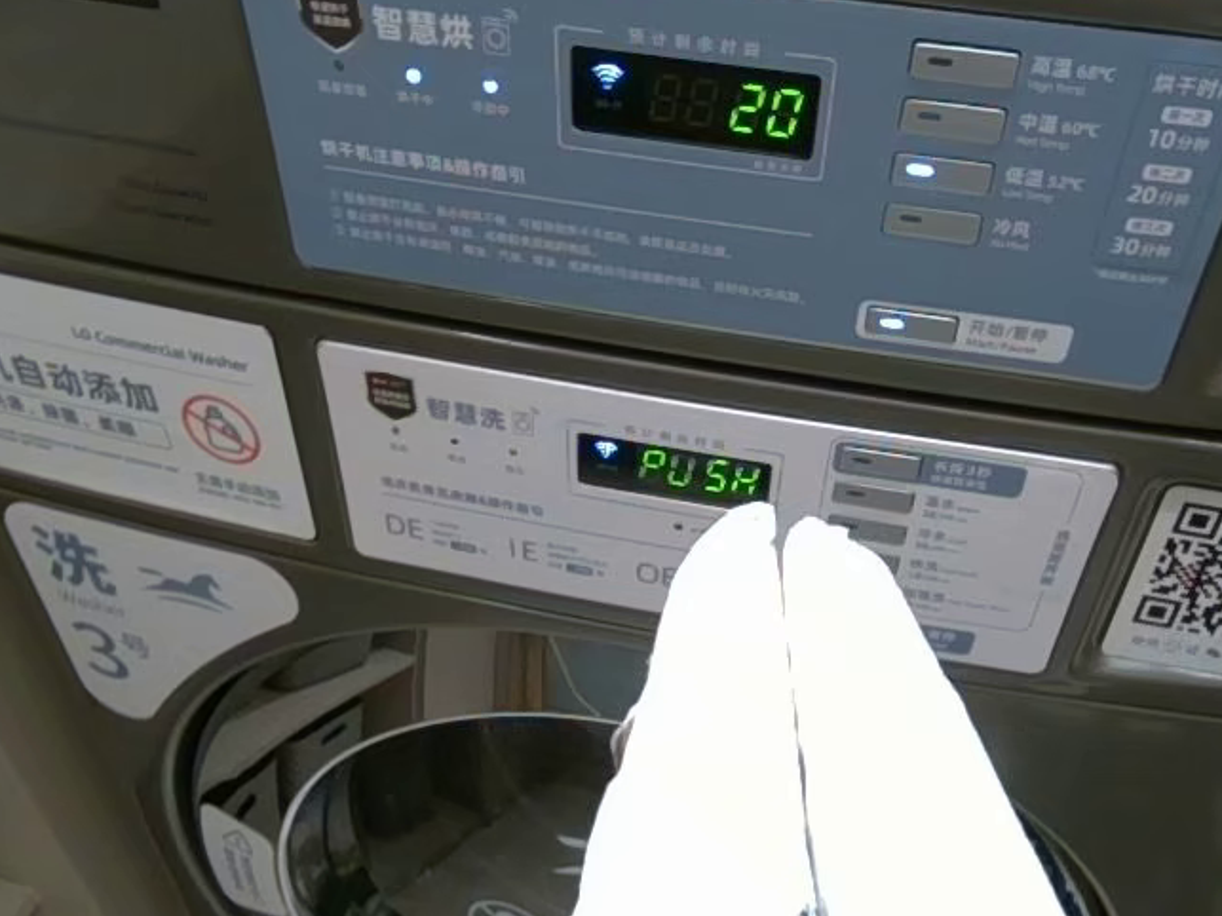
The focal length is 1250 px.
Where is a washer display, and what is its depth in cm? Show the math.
Location: (671, 470)
Edges: (576, 458), (769, 491)
Span in the image = sqrt((769 - 576)^2 + (491 - 458)^2) = 196 px
Physical span: about 6.9 cm
Distance from the camera = focal length * physical span / span in the image = 1250 * 6.9 / 196 = 44.0 cm
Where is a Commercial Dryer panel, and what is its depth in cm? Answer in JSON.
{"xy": [761, 154], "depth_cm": 34.8}
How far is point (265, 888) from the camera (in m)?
0.752
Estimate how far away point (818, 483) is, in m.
0.431
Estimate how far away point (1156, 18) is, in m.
0.306
